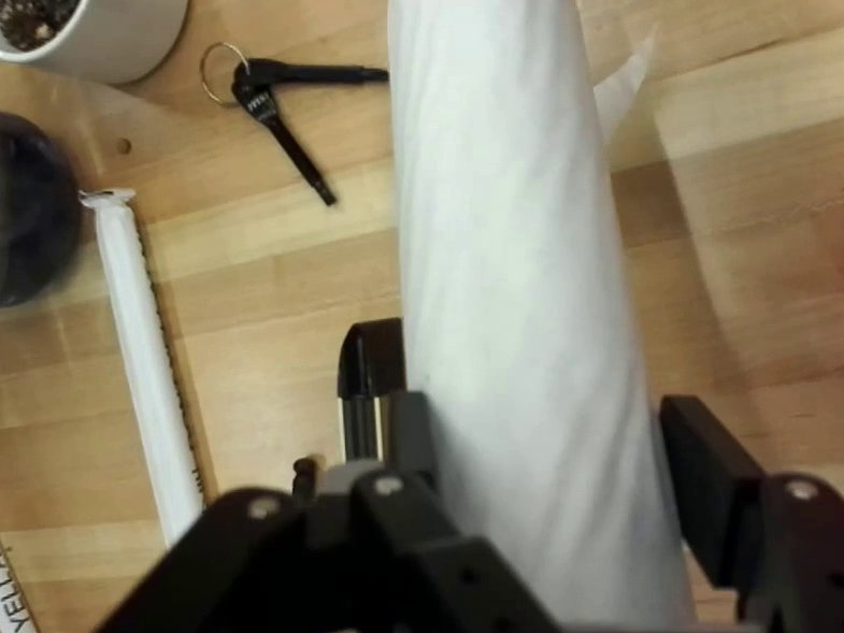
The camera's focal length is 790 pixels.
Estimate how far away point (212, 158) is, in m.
0.337
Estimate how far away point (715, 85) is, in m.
0.258
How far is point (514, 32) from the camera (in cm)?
16.9
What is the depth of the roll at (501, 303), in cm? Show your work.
Real size ≈ 4.6 cm
Opposite edges: (402, 311), (629, 293)
Apparent size = sqrt((629 - 402)^2 + (311 - 293)^2) = 228 px
Depth = focal length * real size / apparent size = 790 * 4.6 / 228 = 15.9 cm
